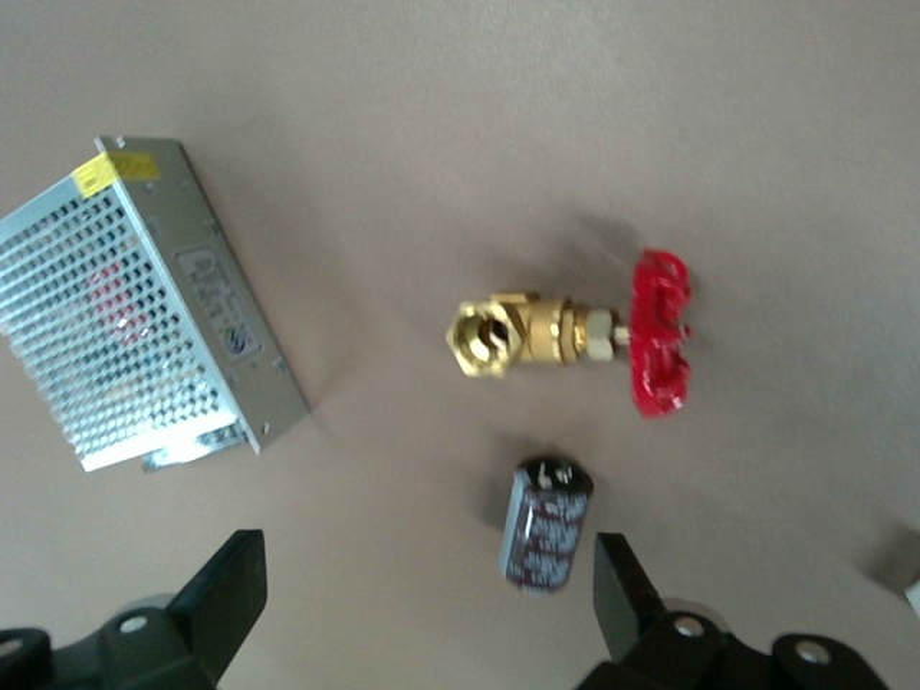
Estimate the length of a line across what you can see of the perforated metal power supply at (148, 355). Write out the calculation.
Actual size ≈ 12.8 cm
Opposite edges: (63, 179), (199, 458)
Size in the image = √((199 - 63)² + (458 - 179)²) = 310 px
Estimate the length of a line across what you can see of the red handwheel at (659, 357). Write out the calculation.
Actual size ≈ 5.1 cm
Opposite edges: (658, 416), (661, 251)
Size in the image = √((661 - 658)² + (416 - 251)²) = 165 px
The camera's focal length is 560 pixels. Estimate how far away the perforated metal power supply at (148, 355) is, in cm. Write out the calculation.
Distance = focal length · actual size / size in the image = 560 · 12.8 / 310 = 23.1 cm
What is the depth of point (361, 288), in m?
0.228
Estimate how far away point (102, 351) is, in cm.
23.6
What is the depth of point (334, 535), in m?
0.277
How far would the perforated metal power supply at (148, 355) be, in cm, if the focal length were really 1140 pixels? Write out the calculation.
Distance = focal length · actual size / size in the image = 1140 · 12.8 / 310 = 47.1 cm
